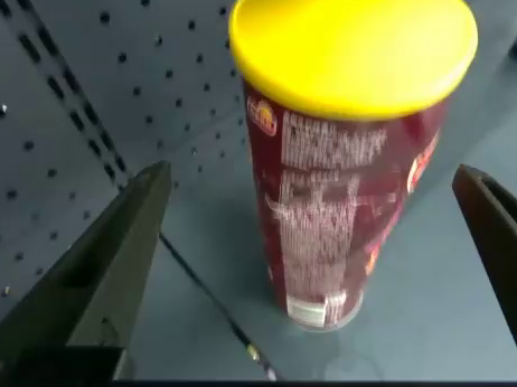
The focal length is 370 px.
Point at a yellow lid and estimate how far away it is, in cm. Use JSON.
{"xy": [356, 52], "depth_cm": 10.0}
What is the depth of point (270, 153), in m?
0.122
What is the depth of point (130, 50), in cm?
23.9
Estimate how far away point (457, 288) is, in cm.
26.8
